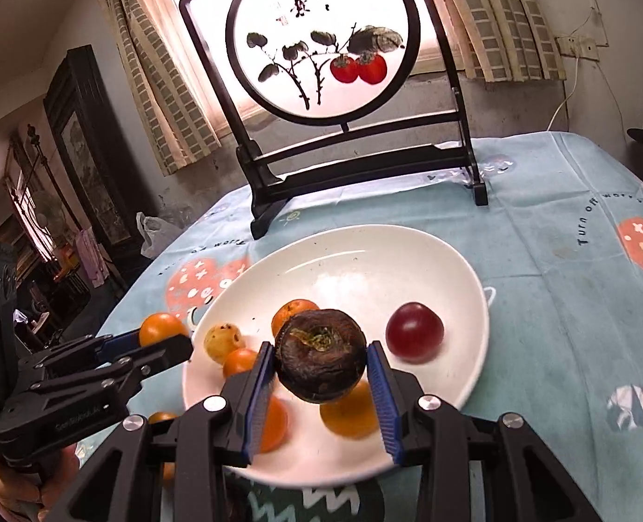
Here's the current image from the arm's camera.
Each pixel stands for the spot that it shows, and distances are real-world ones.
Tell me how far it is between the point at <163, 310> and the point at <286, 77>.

~15.4 inches.

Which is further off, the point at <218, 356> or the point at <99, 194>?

The point at <99, 194>.

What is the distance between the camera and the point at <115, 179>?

~47.4 inches.

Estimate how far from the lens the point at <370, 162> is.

~16.2 inches.

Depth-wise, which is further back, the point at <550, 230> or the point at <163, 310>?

The point at <163, 310>.

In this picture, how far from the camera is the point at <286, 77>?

~14.6 inches.

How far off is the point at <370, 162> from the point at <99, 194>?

~65.0 inches.

